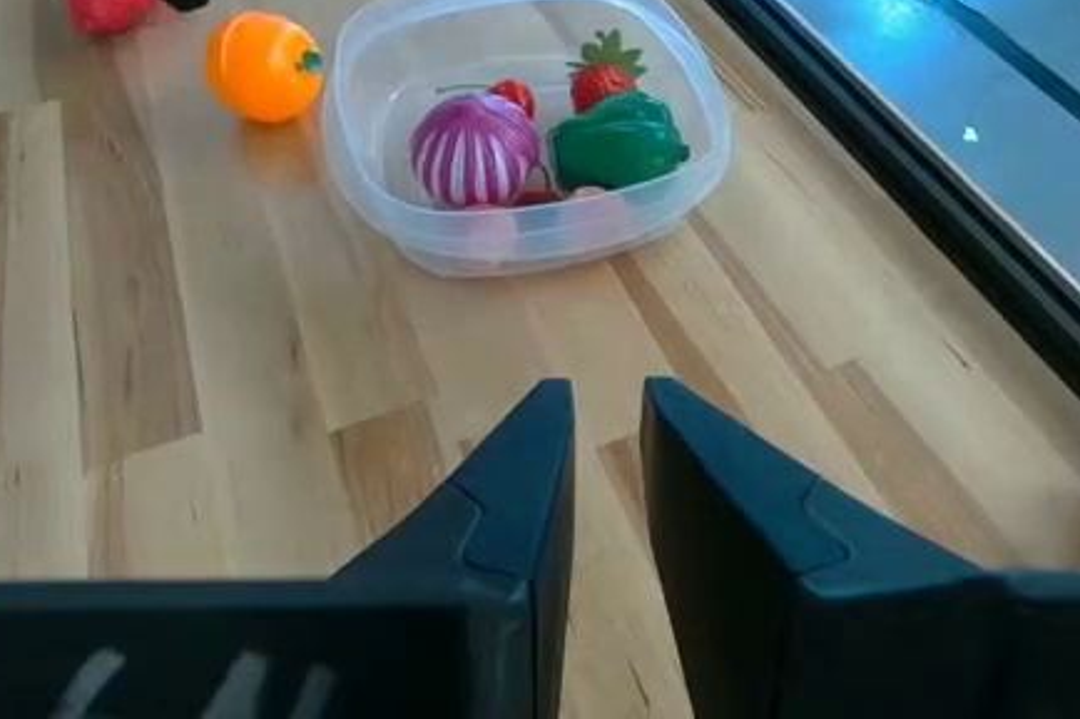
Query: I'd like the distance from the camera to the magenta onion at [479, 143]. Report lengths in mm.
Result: 348 millimetres
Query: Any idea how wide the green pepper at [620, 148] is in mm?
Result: 55 millimetres
